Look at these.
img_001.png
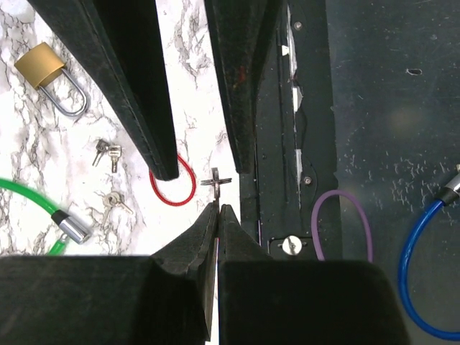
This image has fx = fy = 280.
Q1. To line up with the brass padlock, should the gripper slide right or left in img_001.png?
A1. left

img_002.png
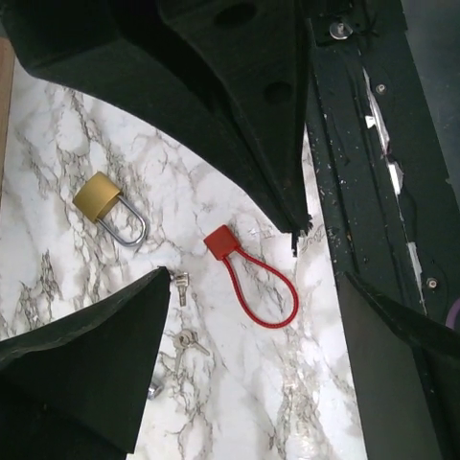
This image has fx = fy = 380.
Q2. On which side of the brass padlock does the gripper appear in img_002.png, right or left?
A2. right

